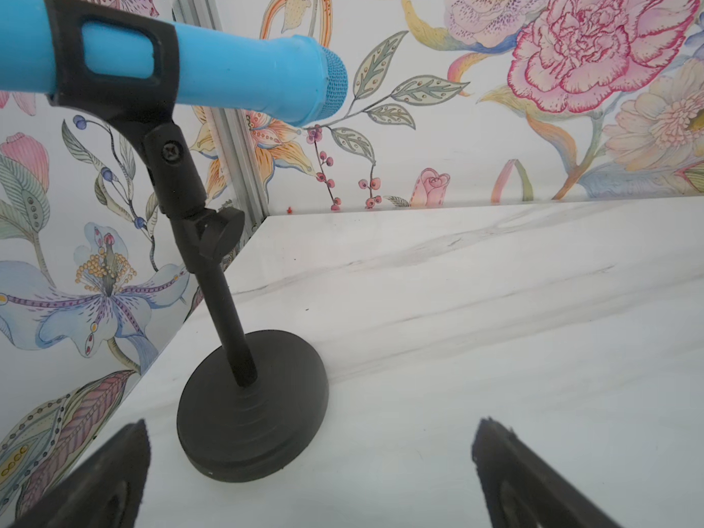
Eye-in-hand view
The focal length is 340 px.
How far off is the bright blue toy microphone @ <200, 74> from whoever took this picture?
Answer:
Maybe 5.9 inches.
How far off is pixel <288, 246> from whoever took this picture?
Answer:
Somewhere near 17.3 inches.
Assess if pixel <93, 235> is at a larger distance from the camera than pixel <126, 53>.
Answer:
Yes
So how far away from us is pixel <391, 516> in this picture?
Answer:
Depth: 7.6 inches.
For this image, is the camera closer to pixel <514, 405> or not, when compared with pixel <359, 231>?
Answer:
Yes
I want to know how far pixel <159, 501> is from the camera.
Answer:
Estimated at 8.0 inches.
